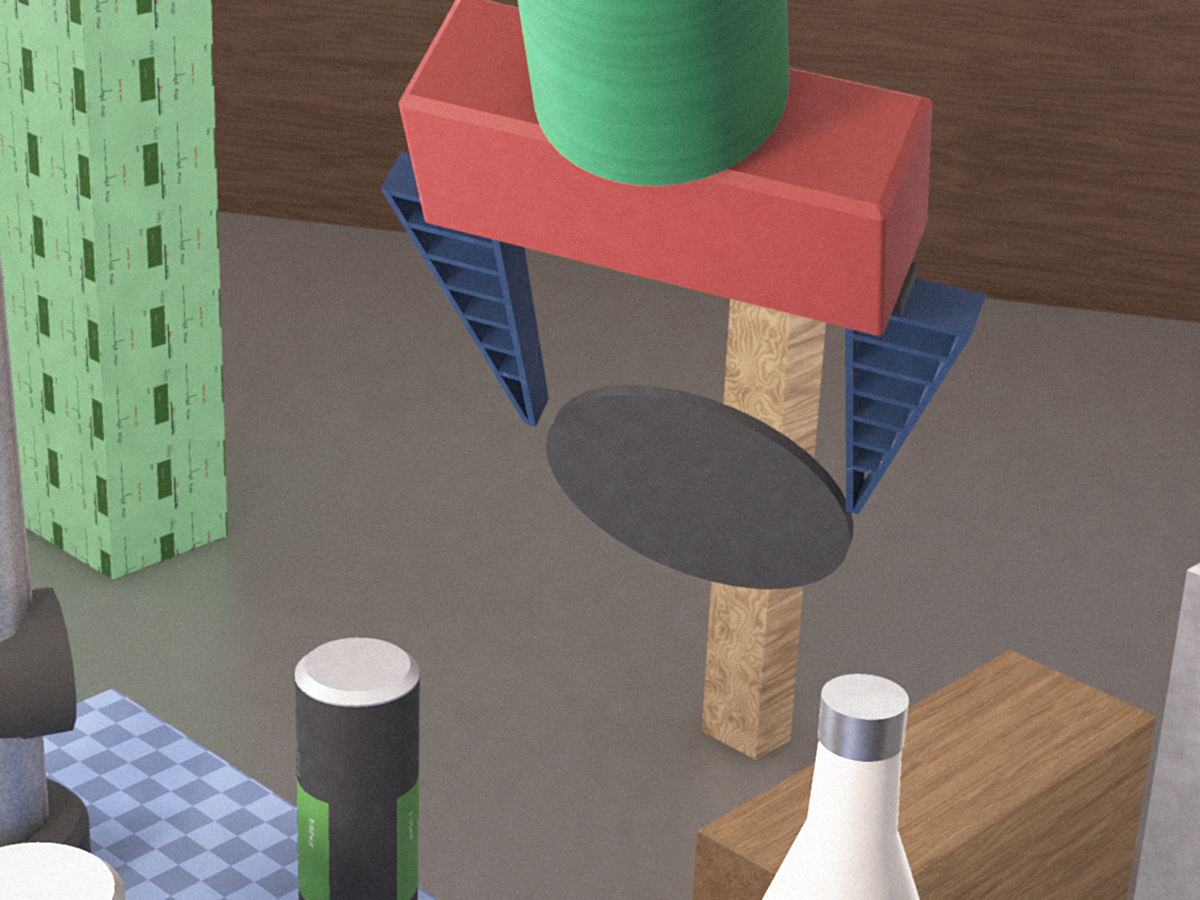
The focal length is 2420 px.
The surface at column 1170, row 638: how much farther than the surface at column 822, row 329? -> 0.50m
Give me the depth of the coaster seen at column 699, row 487. -> 0.76m
In this image, which is closer: the surface at column 193, row 637 or the surface at column 545, row 268? -> the surface at column 193, row 637
the surface at column 2, row 731 or the surface at column 94, row 383 nearer to camera -> the surface at column 2, row 731
Depth reading at the surface at column 278, row 52? -> 4.27m
Distance, the surface at column 822, row 329 to the coaster seen at column 699, row 487? -> 1.88m
